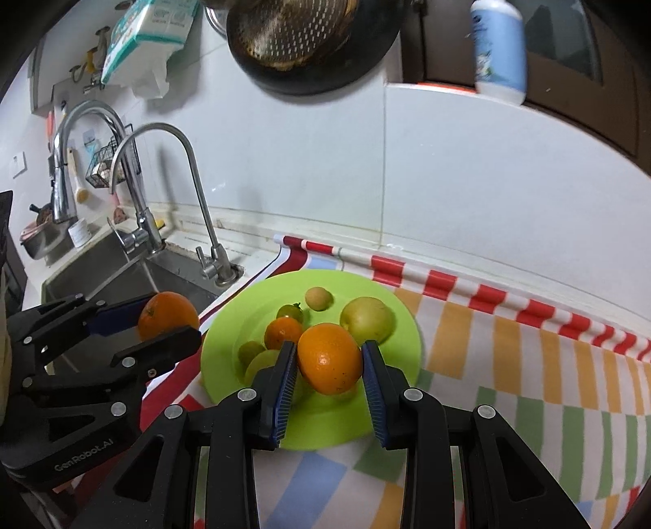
How much farther into the scene does the spot at [220, 348] lie than the spot at [194, 322]?
Answer: 10.5 centimetres.
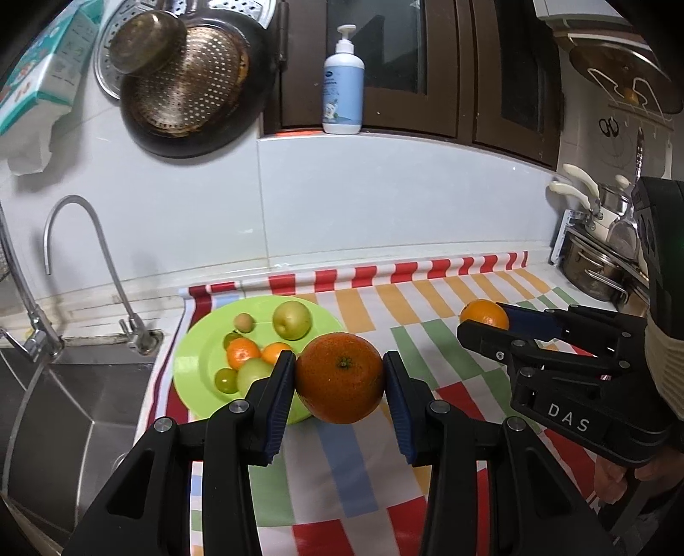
How much farther into the scene does the spot at [187, 323] lie than the spot at [283, 415]?
Answer: 27.6 centimetres.
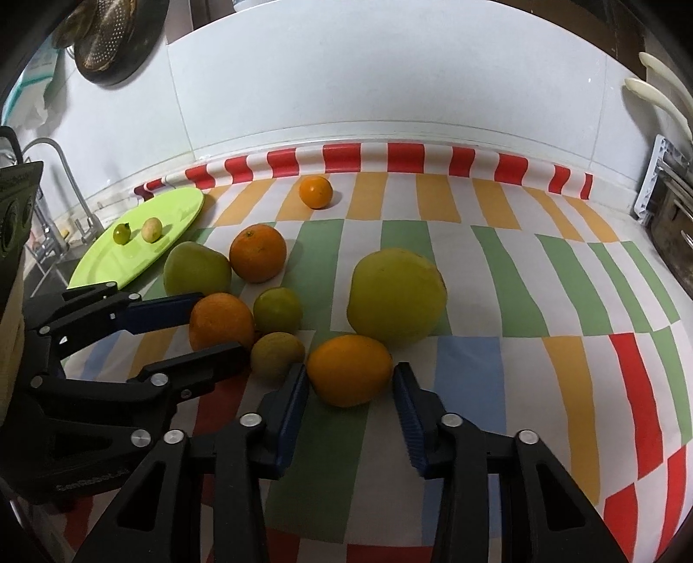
How much farther into the scene does the spot at [521, 108] lie than the spot at [435, 299]?
Answer: 9.7 centimetres.
